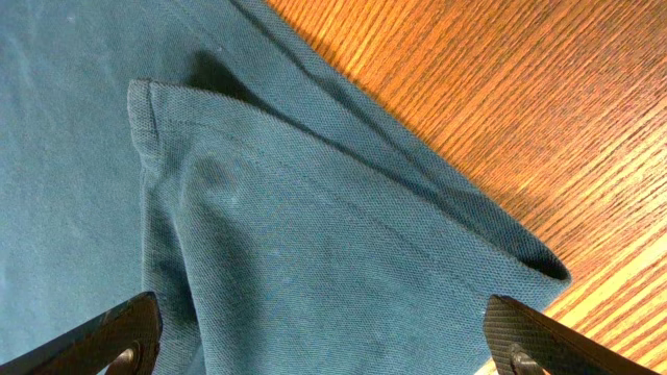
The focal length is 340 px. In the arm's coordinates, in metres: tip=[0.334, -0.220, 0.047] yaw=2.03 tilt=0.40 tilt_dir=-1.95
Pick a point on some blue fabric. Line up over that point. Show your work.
Blue fabric: pixel (329, 250)
Going straight down, the gripper lands at: (365, 249)
Error right in the picture ≈ -0.016 m
Error up in the picture ≈ -0.002 m
Picture right, in the arm's axes = (cos(yaw), sin(yaw)) = (cos(2.03), sin(2.03)) = (-0.443, 0.896)
Picture up, in the arm's axes = (-sin(yaw), cos(yaw)) = (-0.896, -0.443)
Move = error right × picture right + error up × picture up = -0.016 × (-0.443, 0.896) + (-0.002) × (-0.896, -0.443) = (0.009, -0.013) m
Goal = tip + move = (0.334, -0.220) + (0.009, -0.013) = (0.343, -0.233) m
Length of the move = √(0.009² + (-0.013)²) = 0.016 m
Lined up already (within 0.02 m)? 0.016 < 0.02, so yes
